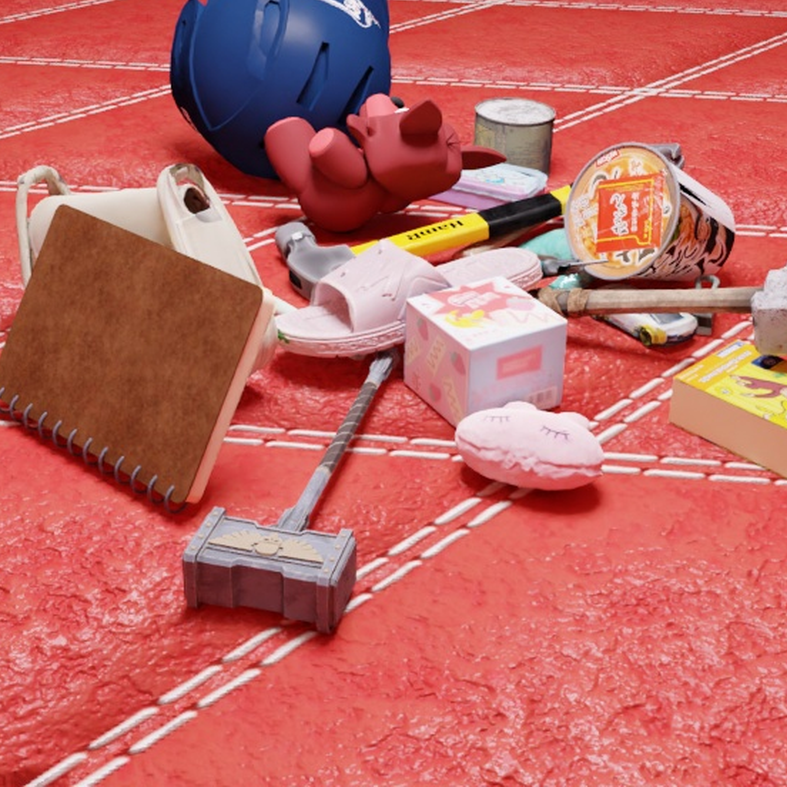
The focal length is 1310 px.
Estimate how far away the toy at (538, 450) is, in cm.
94.6
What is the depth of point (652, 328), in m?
1.131
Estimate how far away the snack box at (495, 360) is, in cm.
102.6
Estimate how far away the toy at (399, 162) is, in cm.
128.8
